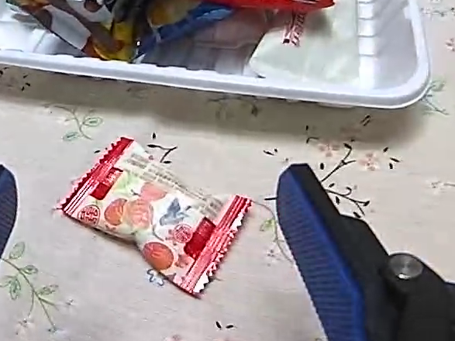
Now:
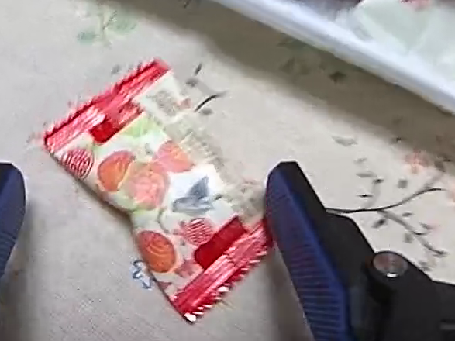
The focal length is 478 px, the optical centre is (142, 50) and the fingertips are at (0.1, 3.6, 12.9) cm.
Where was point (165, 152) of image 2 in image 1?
[145, 190]
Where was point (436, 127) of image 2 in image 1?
[339, 121]
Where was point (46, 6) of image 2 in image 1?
[34, 123]
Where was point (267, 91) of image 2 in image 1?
[207, 136]
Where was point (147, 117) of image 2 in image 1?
[127, 173]
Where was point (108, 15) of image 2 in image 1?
[81, 117]
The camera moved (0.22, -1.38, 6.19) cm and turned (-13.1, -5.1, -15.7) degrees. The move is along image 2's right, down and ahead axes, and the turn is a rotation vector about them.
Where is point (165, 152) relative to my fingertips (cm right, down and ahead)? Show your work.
Same point in image 1: (145, 190)
Lens distortion: small
Without the rotation = (145, 190) rotated by (13.1, 5.1, 15.7) degrees = (164, 80)
Shift in y = 80 - 152 = -72 px
Pixels from centre = 80 - 50 = 30 px
Depth = (focal length * move down - pixels from centre * move ahead) / shift = (478 * (-1.38) - 30 * 6.19) / (-72) = (-659.64 - 185.7) / (-72) = -845.34 / (-72) = 11.7 cm
Right of the camera = (x - centre x) * depth / focal length = (165 - 142) * 11.7 / 478 = 0.6 cm
Down from the camera = (y - centre y) * depth / focal length = (152 - 50) * 11.7 / 478 = 2.5 cm
From the fingertips = (right, down, depth) - fingertips = (0.6, 2.5, 11.7) - (0.1, 3.6, 12.9) = (0.5, -1.1, -1.2) cm
Between the fingers? maybe
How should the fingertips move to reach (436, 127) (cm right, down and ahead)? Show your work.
Same point in image 1: (339, 121)
Lens distortion: too large to triangulate
Depth ~ 13.6 cm
Right of the camera ~ 9.8 cm
Down from the camera ~ 2.6 cm
From the fingertips = (right, down, depth) - fingertips = (9.8, 2.6, 13.6) - (0.1, 3.6, 12.9) = (9.7, -1.0, 0.7) cm
Between the fingers? no
